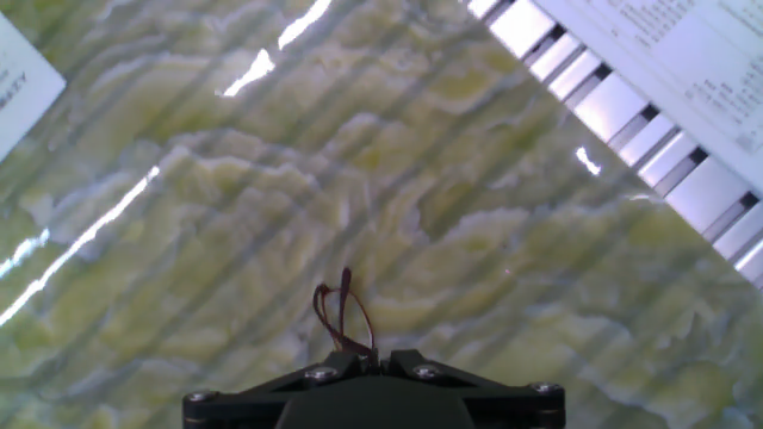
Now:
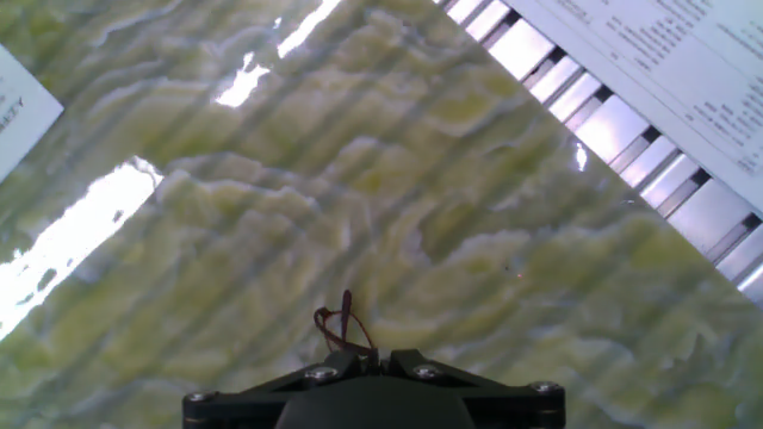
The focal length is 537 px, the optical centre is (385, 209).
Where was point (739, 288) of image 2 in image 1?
[736, 267]
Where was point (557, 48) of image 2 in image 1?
[558, 25]
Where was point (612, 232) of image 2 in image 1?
[610, 211]
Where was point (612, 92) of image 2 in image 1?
[611, 70]
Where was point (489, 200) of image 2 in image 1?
[488, 178]
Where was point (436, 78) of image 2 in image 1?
[438, 54]
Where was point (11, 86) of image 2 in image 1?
[13, 60]
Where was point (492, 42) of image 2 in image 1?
[494, 19]
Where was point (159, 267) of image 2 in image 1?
[158, 243]
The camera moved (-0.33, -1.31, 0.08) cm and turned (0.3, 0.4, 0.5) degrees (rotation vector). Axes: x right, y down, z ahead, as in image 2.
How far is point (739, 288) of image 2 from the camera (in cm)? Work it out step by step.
In image 1: (736, 267)
Lens distortion: small
With the camera's turn undone = (736, 267) rotated by (-0.3, -0.4, -0.5) degrees = (731, 267)
Parallax in y = 267 - 288 = -21 px
Pixels from centre = 267 - 209 = 58 px
Depth = (focal length * move down - pixels from centre * move ahead) / parallax = (537 * (-1.31) - 58 * 0.08) / (-21) = (-703.47 - 4.64) / (-21) = -708.11 / (-21) = 33.7 cm
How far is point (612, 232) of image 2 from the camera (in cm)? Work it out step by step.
In image 1: (610, 211)
Lens distortion: small
With the camera's turn undone = (610, 211) rotated by (-0.3, -0.4, -0.5) degrees = (606, 212)
Parallax in y = 212 - 232 = -20 px
Pixels from centre = 212 - 209 = 3 px
Depth = (focal length * move down - pixels from centre * move ahead) / parallax = (537 * (-1.31) - 3 * 0.08) / (-20) = (-703.47 - 0.24) / (-20) = -703.71 / (-20) = 35.2 cm
